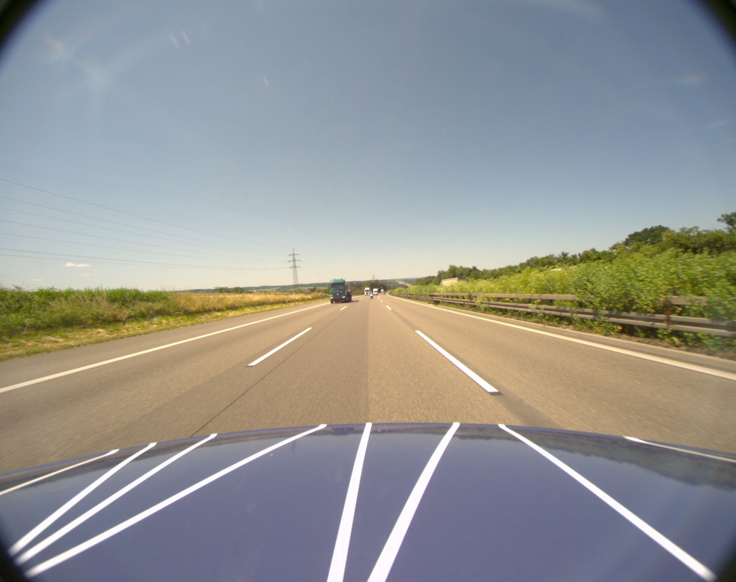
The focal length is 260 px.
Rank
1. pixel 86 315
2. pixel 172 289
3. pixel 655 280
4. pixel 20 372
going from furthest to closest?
pixel 172 289 → pixel 86 315 → pixel 20 372 → pixel 655 280

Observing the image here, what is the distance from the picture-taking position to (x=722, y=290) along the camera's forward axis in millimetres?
4828

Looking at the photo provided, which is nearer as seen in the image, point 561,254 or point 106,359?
point 106,359

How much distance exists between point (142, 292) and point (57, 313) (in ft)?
22.1

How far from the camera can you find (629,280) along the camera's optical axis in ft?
21.5

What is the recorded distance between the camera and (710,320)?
16.8 feet

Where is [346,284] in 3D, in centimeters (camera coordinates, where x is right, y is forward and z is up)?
(-341, 3910, 148)

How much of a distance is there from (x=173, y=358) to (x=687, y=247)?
42910 millimetres

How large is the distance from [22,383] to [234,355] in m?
4.05

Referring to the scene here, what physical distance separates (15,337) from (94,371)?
25.9 ft

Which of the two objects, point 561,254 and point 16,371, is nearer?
point 16,371

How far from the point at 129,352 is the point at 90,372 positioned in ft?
6.97

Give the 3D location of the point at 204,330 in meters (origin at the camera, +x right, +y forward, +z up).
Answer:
(-8.39, 13.14, -1.87)

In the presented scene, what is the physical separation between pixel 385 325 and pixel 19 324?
48.9ft

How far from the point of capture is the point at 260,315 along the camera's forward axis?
2203cm

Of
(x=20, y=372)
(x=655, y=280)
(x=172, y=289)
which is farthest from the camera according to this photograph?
(x=172, y=289)

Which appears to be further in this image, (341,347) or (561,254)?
(561,254)

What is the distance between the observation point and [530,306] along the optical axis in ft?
36.8

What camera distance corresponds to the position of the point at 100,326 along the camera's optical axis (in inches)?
517

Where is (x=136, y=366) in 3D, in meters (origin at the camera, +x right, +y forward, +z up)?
(-5.93, 6.59, -1.85)

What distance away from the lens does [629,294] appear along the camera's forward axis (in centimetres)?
635

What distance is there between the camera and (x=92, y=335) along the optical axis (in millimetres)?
12077

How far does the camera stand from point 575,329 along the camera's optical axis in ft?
26.1
